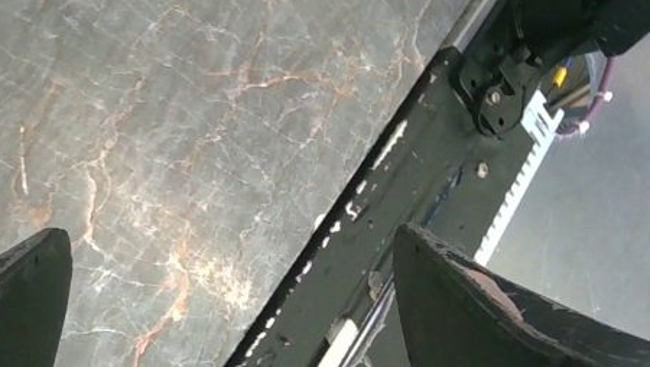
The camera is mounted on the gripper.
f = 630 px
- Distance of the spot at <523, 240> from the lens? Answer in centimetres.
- 51.7 centimetres
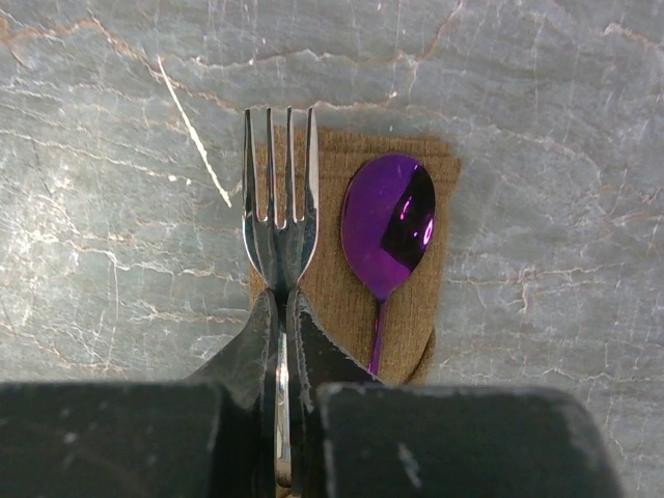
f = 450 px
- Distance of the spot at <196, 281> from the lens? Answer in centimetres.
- 20.1 centimetres
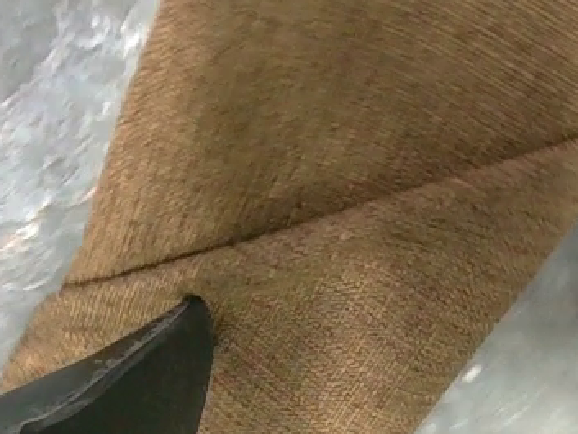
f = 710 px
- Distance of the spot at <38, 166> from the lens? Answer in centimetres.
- 16.4 centimetres
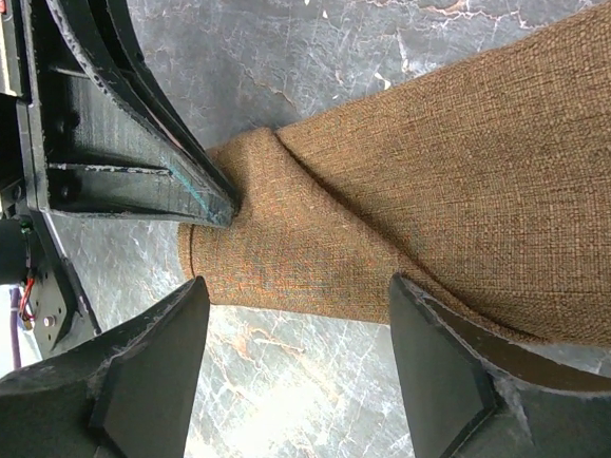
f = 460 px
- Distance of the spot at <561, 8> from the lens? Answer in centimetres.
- 13.8 centimetres
